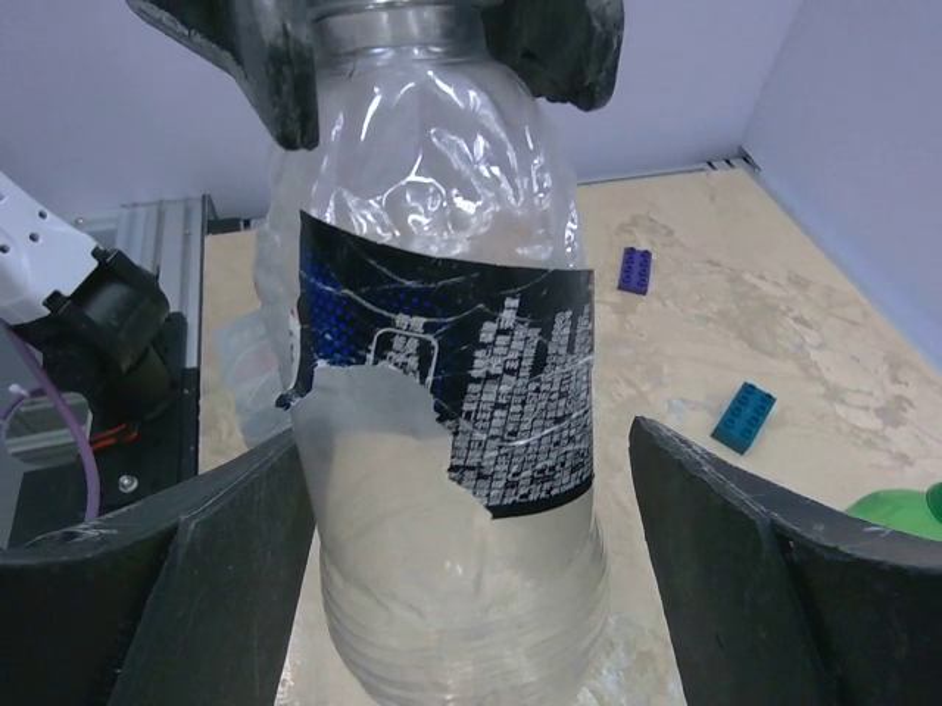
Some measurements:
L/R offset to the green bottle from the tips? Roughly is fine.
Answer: 25 centimetres to the right
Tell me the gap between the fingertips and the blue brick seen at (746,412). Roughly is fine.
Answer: 43 centimetres
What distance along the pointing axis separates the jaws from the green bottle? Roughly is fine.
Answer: 7 centimetres
